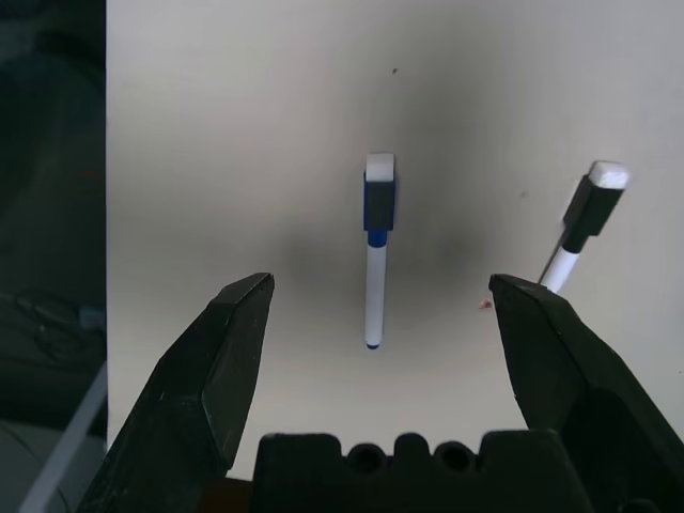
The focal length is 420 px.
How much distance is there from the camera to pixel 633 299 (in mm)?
203

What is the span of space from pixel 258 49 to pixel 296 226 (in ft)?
0.234

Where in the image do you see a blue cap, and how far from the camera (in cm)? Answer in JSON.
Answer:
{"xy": [378, 203], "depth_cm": 17.0}

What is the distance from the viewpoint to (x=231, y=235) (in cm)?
18.8

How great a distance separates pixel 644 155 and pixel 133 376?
281 millimetres

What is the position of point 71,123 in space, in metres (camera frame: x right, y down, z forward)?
(-0.616, -0.303, 0.965)

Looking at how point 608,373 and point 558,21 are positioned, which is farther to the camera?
point 558,21

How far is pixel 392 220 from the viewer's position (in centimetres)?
17.5

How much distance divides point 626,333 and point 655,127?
0.114m

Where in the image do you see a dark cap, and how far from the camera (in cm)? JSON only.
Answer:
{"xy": [578, 230], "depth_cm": 17.6}

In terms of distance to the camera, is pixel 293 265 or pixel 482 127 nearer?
pixel 482 127

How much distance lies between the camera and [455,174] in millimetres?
167

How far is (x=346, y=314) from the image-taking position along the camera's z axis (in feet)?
0.708

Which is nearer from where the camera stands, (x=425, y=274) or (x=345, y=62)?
(x=345, y=62)

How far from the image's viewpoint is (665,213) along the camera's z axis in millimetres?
173

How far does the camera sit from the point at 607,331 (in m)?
0.216

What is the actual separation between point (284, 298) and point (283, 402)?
0.090 meters

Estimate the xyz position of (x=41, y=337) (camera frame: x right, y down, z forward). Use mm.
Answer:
(-998, 277, 1403)

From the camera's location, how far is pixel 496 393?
25.2 cm
